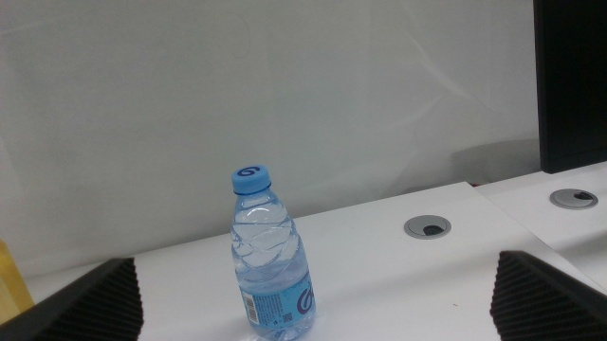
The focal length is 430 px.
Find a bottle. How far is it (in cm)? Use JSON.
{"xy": [268, 254], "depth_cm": 37.2}
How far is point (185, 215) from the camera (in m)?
0.632
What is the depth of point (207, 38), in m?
0.544
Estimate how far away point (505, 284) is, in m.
0.112
